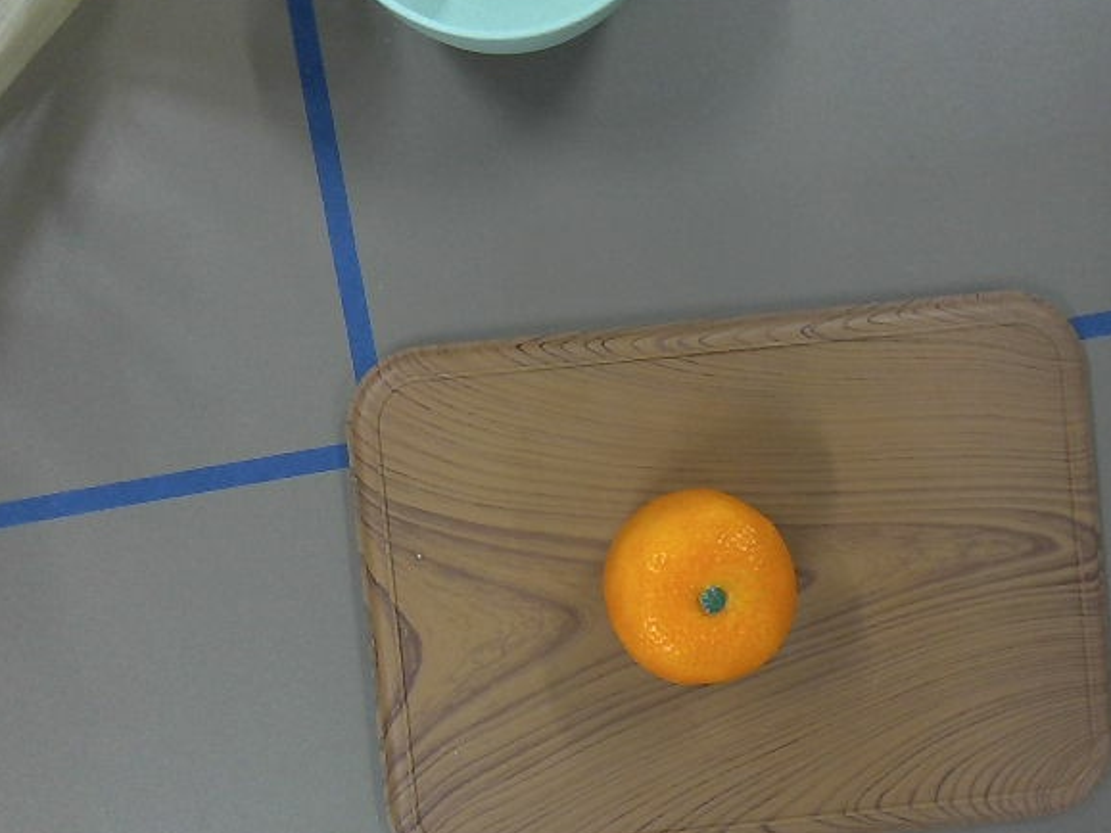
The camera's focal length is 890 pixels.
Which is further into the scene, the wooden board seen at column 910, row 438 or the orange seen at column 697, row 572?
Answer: The wooden board
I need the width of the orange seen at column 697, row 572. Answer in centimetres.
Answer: 6.7 cm
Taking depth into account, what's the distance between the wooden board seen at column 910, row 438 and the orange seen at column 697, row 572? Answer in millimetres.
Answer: 116 mm
